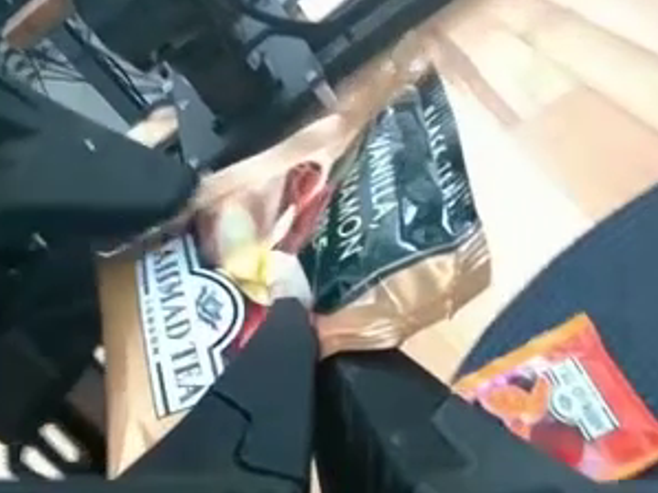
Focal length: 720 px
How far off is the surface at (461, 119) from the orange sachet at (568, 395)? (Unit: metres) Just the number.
0.199

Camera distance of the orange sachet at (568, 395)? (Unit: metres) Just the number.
0.270

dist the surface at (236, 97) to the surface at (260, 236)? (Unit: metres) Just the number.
0.412

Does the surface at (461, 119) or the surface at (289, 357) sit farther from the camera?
surface at (461, 119)

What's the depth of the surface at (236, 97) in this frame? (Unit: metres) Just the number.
0.516

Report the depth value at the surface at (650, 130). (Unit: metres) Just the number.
0.338

